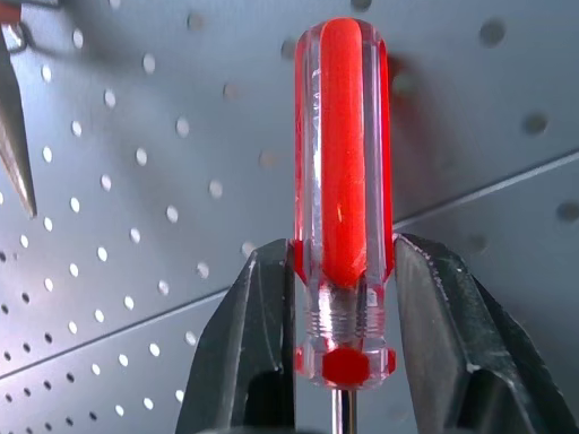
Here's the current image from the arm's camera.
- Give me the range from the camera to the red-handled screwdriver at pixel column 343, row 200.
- Roughly 101 millimetres from the viewpoint.
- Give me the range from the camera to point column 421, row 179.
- Roughly 130 millimetres from the viewpoint.
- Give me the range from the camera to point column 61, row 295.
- Roughly 220 millimetres from the viewpoint.
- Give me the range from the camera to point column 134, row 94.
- Roughly 166 millimetres from the viewpoint.
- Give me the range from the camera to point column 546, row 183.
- Roughly 116 millimetres from the viewpoint.
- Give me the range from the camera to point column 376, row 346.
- Roughly 97 millimetres from the viewpoint.
